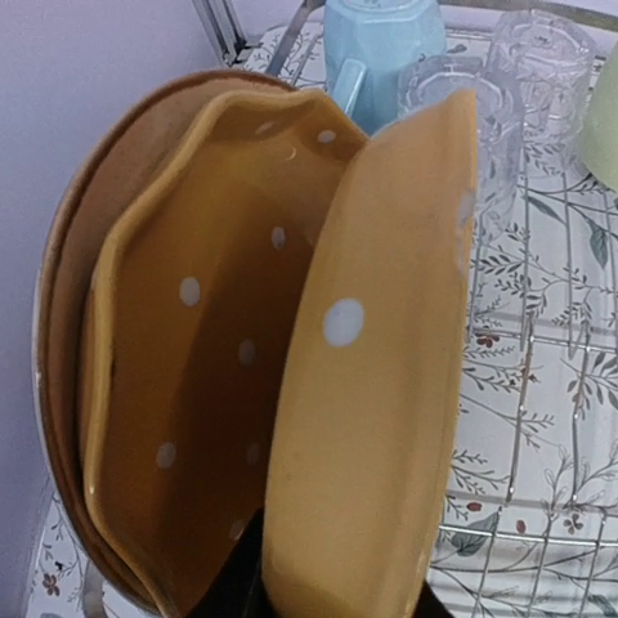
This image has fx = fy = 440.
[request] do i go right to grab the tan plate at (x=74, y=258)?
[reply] No.
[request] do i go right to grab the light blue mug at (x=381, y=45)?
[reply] Yes.
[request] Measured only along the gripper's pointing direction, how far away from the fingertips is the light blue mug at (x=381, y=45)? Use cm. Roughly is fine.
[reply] Looks like 19 cm.
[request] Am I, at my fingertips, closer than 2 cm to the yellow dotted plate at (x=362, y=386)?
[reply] No.
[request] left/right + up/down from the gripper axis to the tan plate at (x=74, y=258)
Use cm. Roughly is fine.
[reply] Go 5 cm left and 6 cm up.
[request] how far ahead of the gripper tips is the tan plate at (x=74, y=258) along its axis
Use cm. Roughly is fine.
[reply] 1 cm or so.
